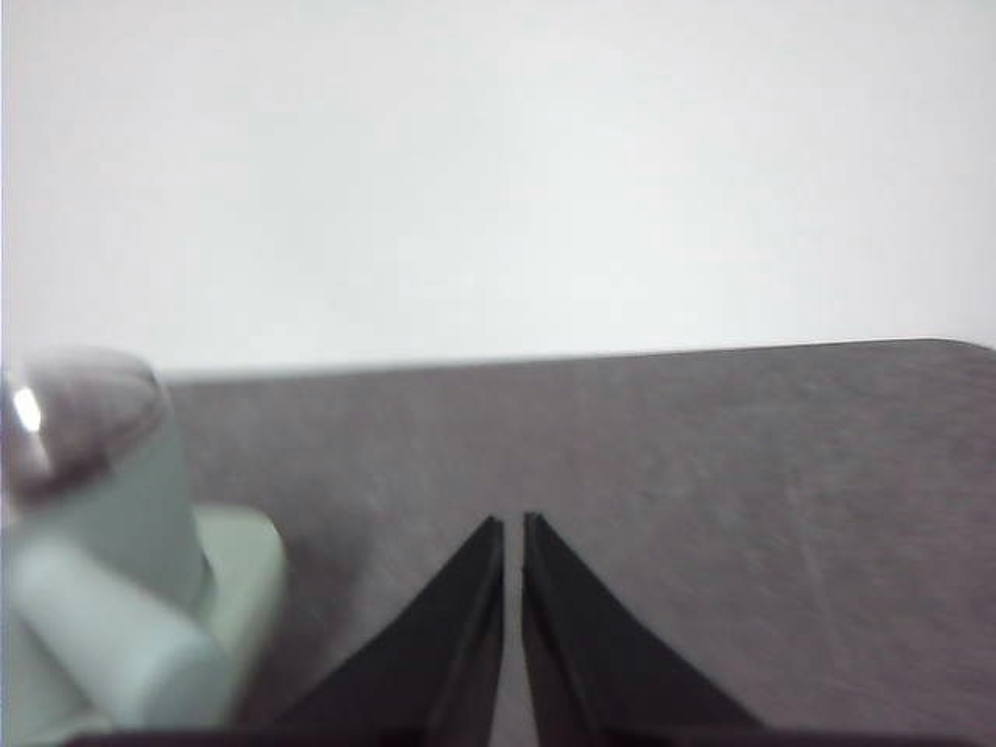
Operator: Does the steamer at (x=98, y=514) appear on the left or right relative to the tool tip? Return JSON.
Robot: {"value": "left"}
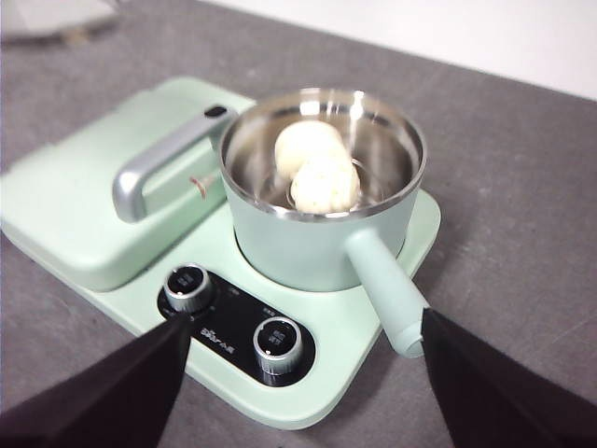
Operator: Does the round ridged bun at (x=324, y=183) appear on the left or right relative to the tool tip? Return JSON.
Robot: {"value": "right"}
